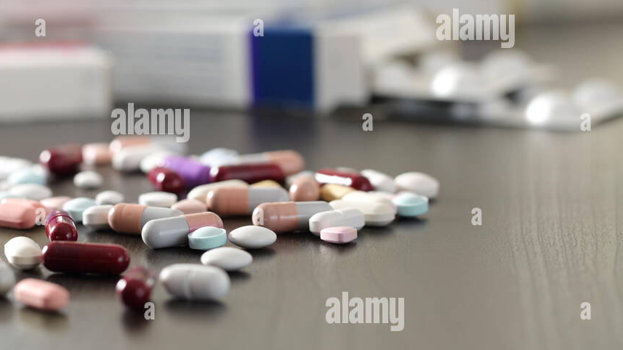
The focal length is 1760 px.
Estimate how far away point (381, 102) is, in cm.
56.2
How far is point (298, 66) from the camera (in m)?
0.565
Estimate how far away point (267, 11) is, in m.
0.600
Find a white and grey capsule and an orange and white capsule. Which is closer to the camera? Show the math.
White and grey capsule: at (195, 281), depth ≈ 36.5 cm
Orange and white capsule: at (288, 215), depth ≈ 41.2 cm
Depths: 36.5 < 41.2
Closer: white and grey capsule
